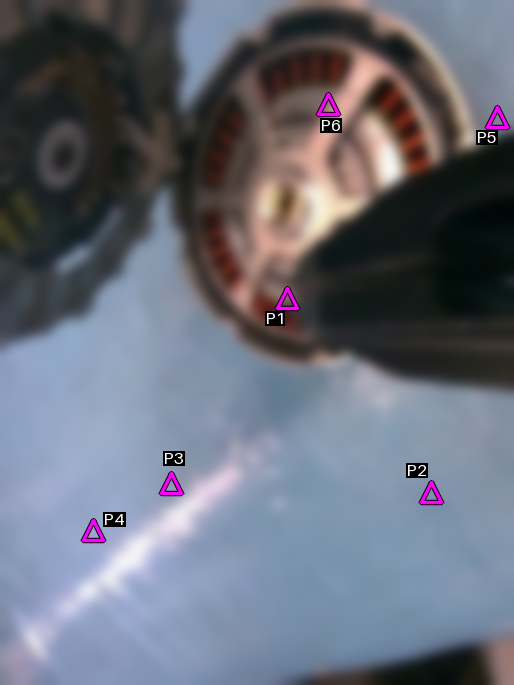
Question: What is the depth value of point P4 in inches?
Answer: 12.5 inches

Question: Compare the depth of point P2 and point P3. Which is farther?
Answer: point P3

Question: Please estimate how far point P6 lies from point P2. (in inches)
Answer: 5.3 inches

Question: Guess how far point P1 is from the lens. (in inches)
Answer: 5.4 inches

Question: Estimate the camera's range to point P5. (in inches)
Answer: 4.8 inches

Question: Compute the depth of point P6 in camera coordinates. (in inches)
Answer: 4.6 inches

